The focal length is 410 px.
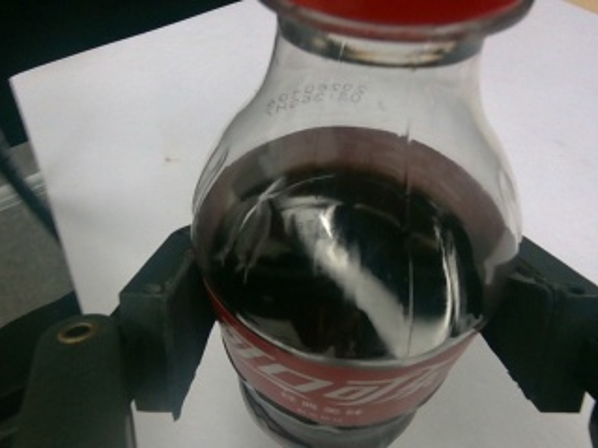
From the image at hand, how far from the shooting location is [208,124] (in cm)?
31.3

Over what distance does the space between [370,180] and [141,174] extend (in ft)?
0.821

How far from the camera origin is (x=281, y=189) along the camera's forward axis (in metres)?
0.070

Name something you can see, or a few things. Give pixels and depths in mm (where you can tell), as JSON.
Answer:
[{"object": "cola bottle", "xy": [357, 271], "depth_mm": 67}, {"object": "red label band", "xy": [329, 387]}]

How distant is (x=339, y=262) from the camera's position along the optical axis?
67 mm

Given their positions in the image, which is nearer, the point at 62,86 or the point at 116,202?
the point at 116,202

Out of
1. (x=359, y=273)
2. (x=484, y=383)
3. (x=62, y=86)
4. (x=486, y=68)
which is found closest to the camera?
(x=359, y=273)

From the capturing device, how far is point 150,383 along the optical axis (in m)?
0.074

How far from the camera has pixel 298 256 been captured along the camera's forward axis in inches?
2.69

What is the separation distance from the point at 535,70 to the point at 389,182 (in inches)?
13.10

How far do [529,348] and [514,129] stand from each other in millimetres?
245

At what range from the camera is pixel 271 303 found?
70mm

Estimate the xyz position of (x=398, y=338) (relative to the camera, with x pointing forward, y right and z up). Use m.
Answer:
(0.069, 0.017, -0.019)

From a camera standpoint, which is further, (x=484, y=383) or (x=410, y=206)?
(x=484, y=383)

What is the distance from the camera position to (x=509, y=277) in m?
0.082

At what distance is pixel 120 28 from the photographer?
2.020 feet

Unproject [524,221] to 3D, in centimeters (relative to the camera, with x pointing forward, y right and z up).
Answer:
(23.5, 13.1, 0.2)

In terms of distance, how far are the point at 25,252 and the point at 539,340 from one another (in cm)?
119.9
